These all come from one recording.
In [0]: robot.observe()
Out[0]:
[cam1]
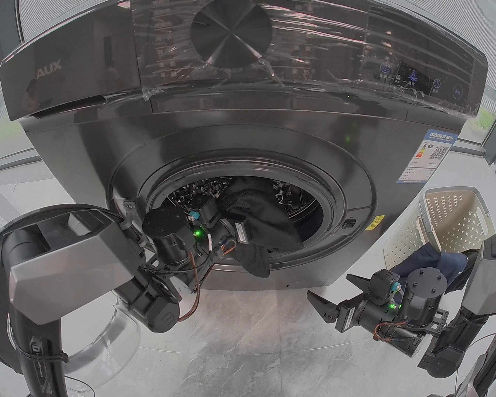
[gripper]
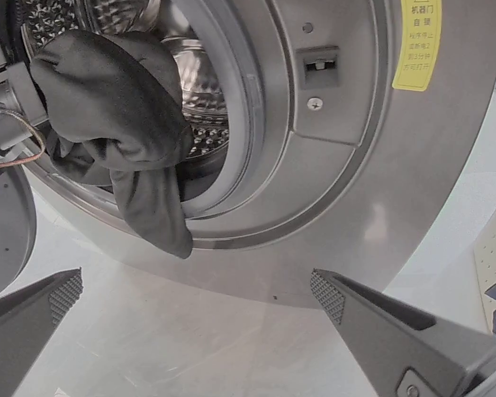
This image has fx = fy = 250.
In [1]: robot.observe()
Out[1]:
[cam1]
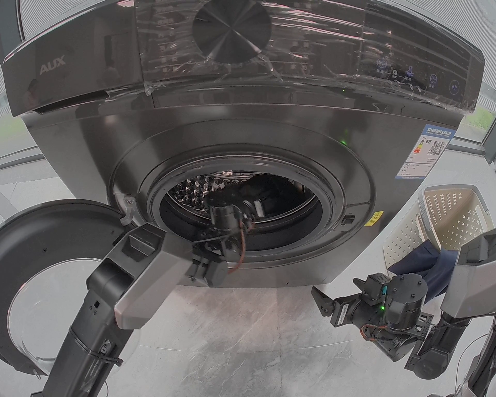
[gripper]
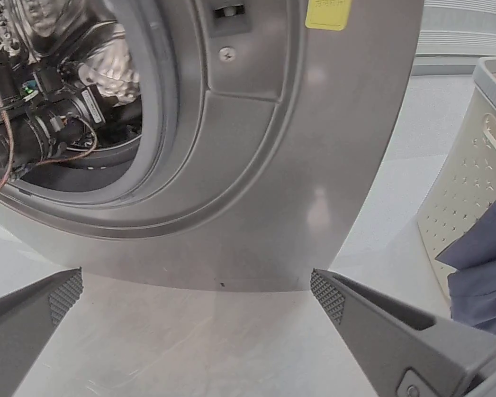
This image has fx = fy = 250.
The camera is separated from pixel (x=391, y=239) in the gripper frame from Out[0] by 8.7 inches.
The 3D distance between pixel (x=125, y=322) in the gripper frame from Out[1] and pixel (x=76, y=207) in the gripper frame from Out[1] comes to 12.2 inches.
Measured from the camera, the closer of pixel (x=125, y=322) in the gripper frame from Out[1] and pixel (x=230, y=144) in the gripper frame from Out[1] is pixel (x=230, y=144) in the gripper frame from Out[1].
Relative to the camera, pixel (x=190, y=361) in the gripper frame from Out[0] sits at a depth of 17.5 inches.
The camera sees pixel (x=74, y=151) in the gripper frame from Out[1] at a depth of 10.4 inches.
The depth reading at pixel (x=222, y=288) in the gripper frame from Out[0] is 19.3 inches.
